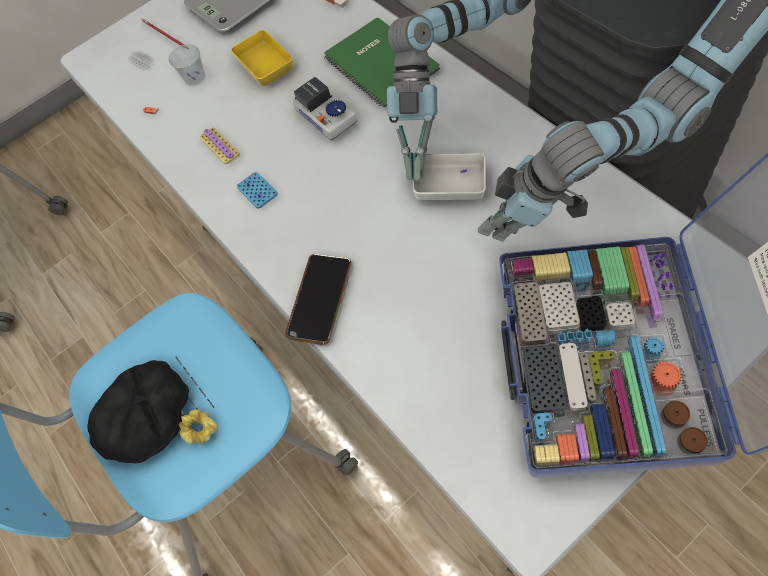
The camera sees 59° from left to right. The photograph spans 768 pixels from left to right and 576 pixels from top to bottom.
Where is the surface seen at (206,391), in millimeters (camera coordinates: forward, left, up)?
(1456, 379, -221)

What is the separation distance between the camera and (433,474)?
39.71 inches

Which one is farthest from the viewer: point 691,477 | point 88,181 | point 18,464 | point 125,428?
point 88,181

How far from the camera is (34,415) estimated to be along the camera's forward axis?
1.428 meters

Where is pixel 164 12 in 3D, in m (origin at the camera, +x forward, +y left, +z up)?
(1.613, 0.519, 0.652)

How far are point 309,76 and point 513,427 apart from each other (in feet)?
2.807

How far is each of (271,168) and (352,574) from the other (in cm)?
100.0

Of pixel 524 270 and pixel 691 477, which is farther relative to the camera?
pixel 691 477

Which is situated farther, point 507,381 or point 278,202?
point 278,202

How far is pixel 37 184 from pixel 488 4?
1875 mm

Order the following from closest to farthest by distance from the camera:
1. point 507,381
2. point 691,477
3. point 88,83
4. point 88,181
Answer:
point 507,381
point 88,83
point 691,477
point 88,181

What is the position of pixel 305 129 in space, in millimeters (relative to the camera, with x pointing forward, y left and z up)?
(1373, 158, 319)

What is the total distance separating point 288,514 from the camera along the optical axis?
175.4cm

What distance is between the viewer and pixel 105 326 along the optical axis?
210.6 cm

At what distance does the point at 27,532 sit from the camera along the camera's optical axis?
1.041m

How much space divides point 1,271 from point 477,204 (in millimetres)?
1778

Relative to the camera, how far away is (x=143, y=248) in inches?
87.85

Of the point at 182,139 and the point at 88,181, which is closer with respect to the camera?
the point at 182,139

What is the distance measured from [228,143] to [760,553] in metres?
1.495

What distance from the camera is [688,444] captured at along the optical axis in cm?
95.6

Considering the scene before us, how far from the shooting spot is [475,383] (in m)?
1.067

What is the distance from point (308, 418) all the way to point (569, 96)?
1094mm

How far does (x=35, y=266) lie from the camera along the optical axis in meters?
2.257
